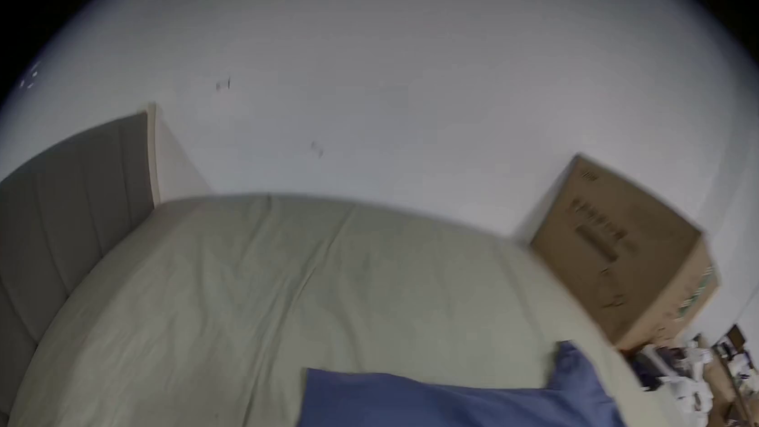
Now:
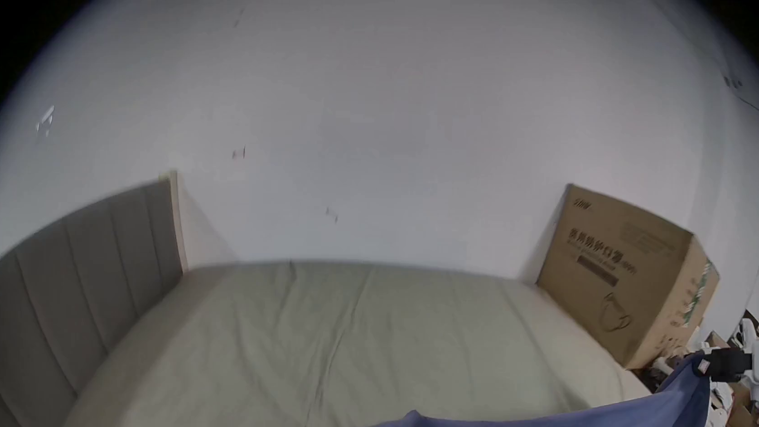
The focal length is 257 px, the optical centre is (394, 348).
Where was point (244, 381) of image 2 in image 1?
[198, 318]
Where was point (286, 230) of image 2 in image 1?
[266, 161]
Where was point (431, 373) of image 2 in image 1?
[408, 321]
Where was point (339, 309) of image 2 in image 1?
[313, 244]
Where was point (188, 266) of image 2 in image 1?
[160, 199]
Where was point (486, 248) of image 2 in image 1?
[482, 201]
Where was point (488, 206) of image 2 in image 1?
[490, 158]
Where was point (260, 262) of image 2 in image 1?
[236, 195]
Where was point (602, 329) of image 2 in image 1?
[593, 303]
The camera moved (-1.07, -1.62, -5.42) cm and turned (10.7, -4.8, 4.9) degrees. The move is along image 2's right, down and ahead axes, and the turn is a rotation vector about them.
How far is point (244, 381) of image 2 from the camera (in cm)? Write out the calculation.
In image 1: (198, 318)
Lens distortion: too large to triangulate
Estimated depth ~ 39.7 cm
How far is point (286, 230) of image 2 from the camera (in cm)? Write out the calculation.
In image 1: (266, 161)
Lens distortion: too large to triangulate
Estimated depth ~ 78.9 cm
